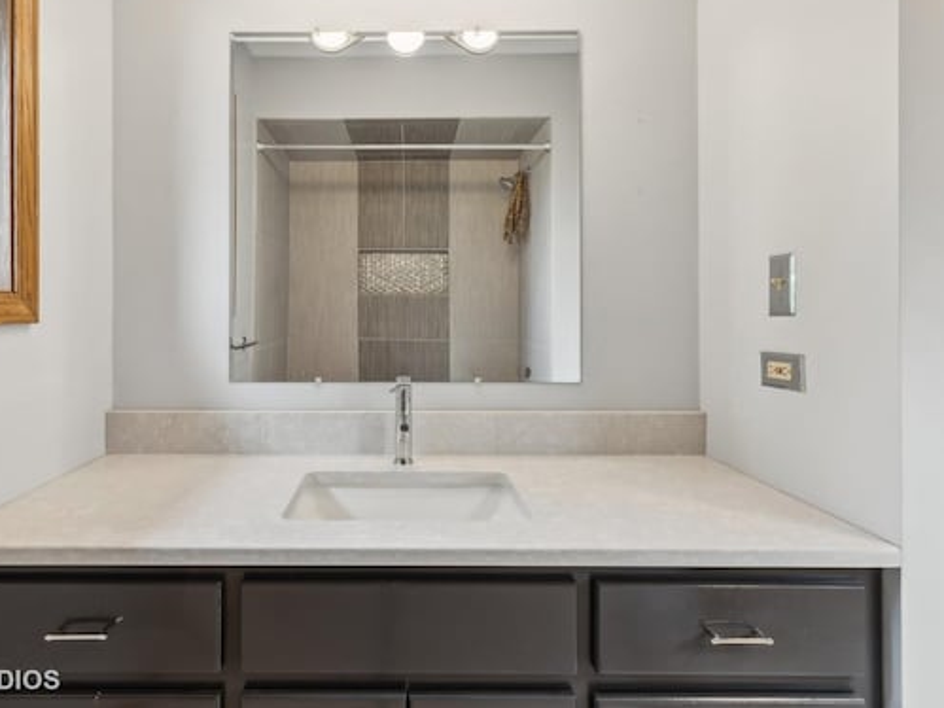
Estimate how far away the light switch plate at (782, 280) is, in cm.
135.3
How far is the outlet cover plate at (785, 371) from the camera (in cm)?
136.1
